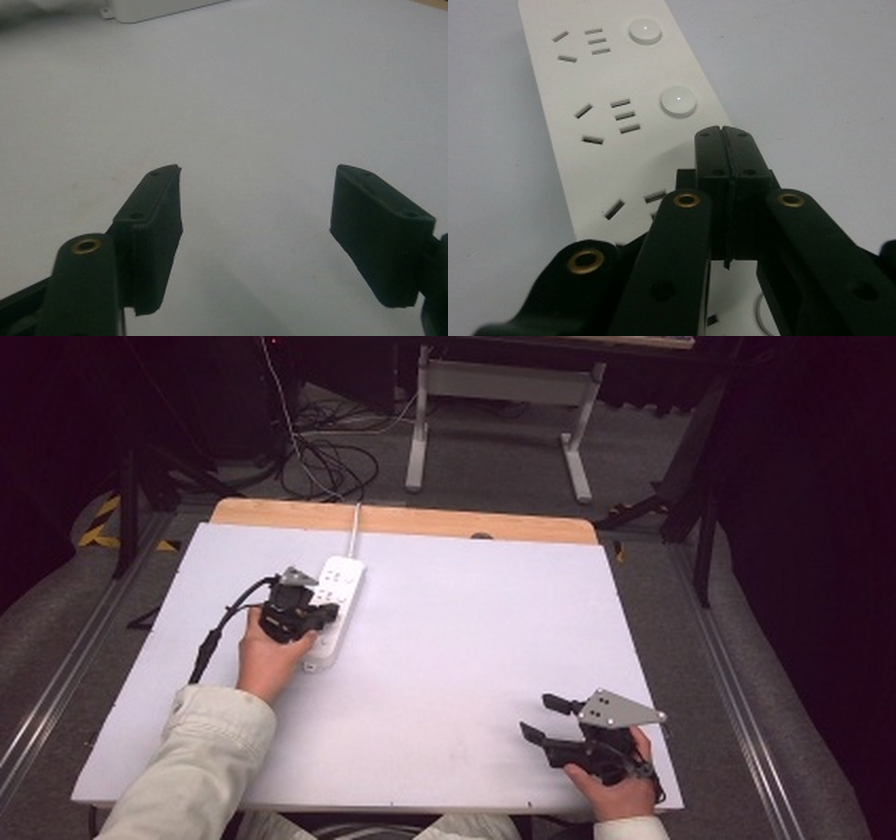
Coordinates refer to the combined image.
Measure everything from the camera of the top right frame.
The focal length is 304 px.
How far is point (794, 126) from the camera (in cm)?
16.7
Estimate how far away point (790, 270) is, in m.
0.063
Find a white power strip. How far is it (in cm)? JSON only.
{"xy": [605, 105], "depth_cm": 11.7}
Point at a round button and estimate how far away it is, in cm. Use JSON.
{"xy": [678, 101], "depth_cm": 12.1}
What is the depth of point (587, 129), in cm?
11.2
